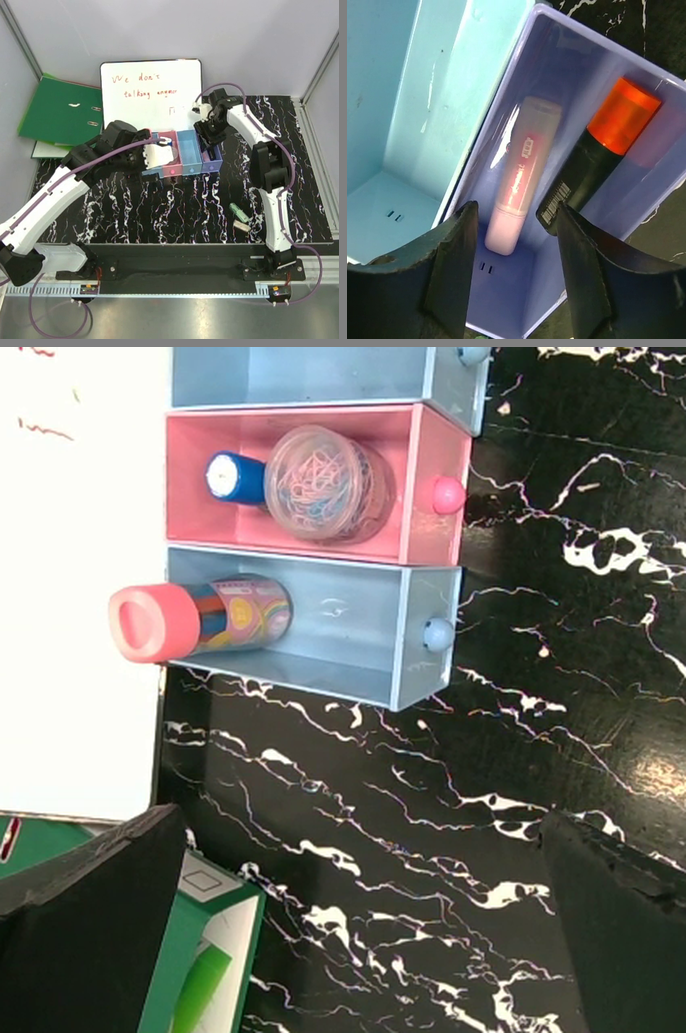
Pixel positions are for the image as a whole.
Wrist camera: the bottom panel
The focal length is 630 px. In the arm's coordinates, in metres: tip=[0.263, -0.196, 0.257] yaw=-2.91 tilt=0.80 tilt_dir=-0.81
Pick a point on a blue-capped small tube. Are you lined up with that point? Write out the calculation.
Blue-capped small tube: pixel (235, 477)
Where the gripper would land if lowered straight down: (563, 701)
Gap right in the picture ≈ -0.177 m
Gap up in the picture ≈ 0.125 m
Picture right, in the arm's axes = (cos(yaw), sin(yaw)) = (cos(-2.91), sin(-2.91)) = (-0.973, -0.230)
Picture up, in the arm's axes = (-sin(yaw), cos(yaw)) = (0.230, -0.973)
Move = gap right × picture right + gap up × picture up = -0.177 × (-0.973, -0.230) + 0.125 × (0.230, -0.973) = (0.201, -0.081) m
Goal = tip + move = (0.263, -0.196) + (0.201, -0.081) = (0.464, -0.277) m
Length of the move = √(0.201² + (-0.081)²) = 0.217 m
Lined up (within 0.02 m)? 0.217 ≥ 0.02, so no
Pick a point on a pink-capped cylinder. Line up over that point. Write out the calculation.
Pink-capped cylinder: pixel (199, 619)
Where the gripper would land if lowered straight down: (563, 701)
Gap right in the picture ≈ -0.183 m
Gap up in the picture ≈ 0.045 m
Picture right, in the arm's axes = (cos(yaw), sin(yaw)) = (cos(-2.91), sin(-2.91)) = (-0.973, -0.230)
Picture up, in the arm's axes = (-sin(yaw), cos(yaw)) = (0.230, -0.973)
Move = gap right × picture right + gap up × picture up = -0.183 × (-0.973, -0.230) + 0.045 × (0.230, -0.973) = (0.188, -0.002) m
Goal = tip + move = (0.263, -0.196) + (0.188, -0.002) = (0.451, -0.198) m
Length of the move = √(0.188² + (-0.002)²) = 0.188 m
Lined up to begin with (within 0.02 m)? 0.188 ≥ 0.02, so no
